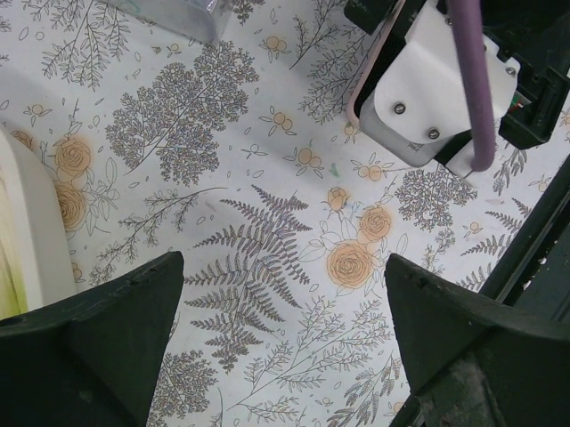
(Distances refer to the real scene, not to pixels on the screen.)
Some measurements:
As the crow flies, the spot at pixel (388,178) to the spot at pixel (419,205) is 0.04 meters.
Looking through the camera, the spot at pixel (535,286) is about 0.31 meters away.
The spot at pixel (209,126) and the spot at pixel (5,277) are 0.18 meters apart.
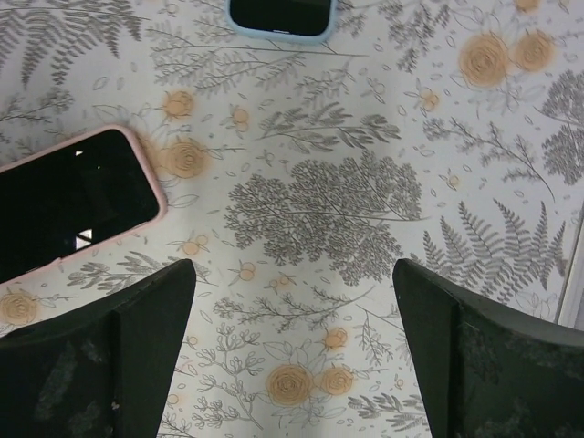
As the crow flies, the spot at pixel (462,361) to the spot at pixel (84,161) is 0.26 meters.
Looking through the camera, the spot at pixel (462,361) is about 0.09 meters away.
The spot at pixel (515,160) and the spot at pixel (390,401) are 0.23 meters apart.
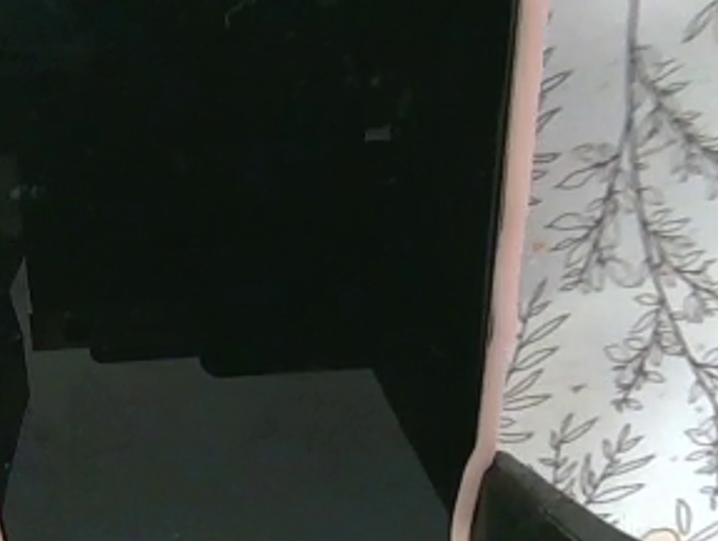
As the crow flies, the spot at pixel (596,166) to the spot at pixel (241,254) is 0.08 meters.
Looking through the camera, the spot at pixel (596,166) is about 0.17 meters away.
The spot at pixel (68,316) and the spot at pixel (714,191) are 0.11 meters apart.
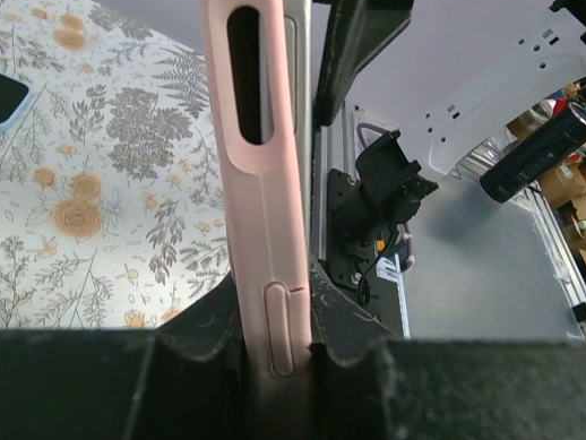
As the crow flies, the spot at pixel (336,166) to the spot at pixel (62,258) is 0.41 meters.
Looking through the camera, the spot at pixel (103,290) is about 0.39 meters away.
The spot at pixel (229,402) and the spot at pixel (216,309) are 0.02 meters apart.
